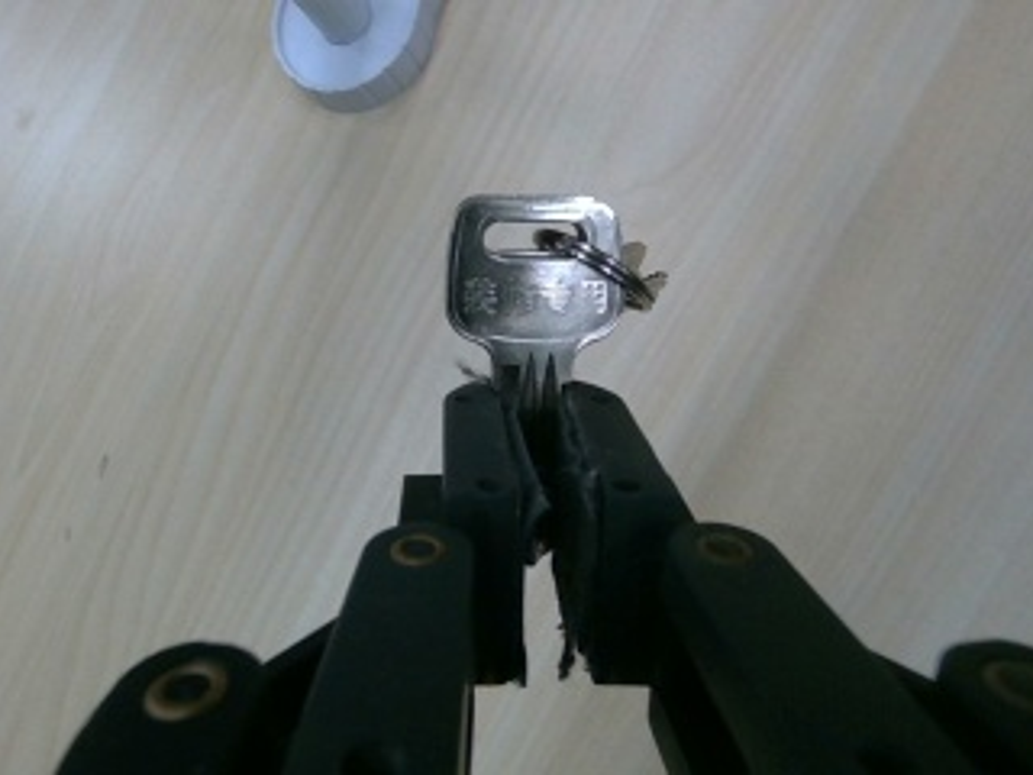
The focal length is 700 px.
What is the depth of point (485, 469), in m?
0.09
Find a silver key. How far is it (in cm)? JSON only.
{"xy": [534, 305], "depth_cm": 11.3}
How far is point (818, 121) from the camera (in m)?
0.22
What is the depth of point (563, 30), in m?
0.25
